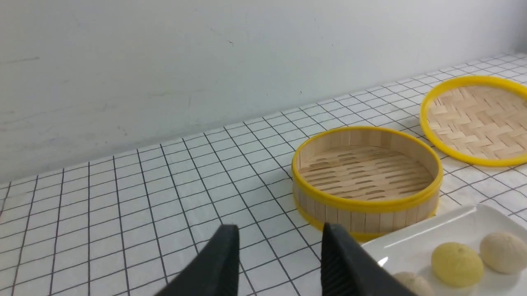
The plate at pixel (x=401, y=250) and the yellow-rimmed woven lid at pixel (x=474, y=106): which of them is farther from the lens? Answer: yellow-rimmed woven lid
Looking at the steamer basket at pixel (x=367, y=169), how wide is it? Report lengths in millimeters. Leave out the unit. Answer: 205
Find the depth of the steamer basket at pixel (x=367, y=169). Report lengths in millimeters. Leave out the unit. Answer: 625
